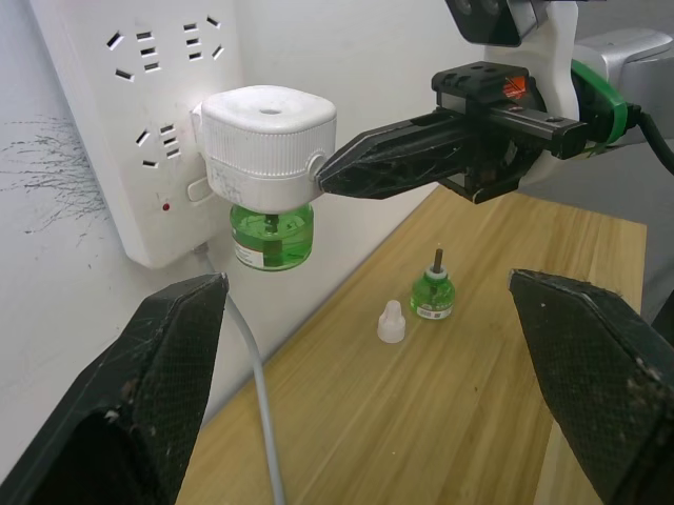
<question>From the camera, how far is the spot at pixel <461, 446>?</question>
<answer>It's about 30.8cm away.</answer>
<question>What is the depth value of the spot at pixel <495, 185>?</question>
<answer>That's 19.9cm.</answer>
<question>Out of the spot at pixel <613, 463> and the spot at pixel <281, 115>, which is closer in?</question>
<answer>That's the spot at pixel <613, 463>.</answer>
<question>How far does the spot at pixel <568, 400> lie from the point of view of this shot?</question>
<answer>Estimated at 7.9cm.</answer>
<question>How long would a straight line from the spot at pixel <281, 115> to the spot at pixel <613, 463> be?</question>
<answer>Looks like 14.6cm.</answer>
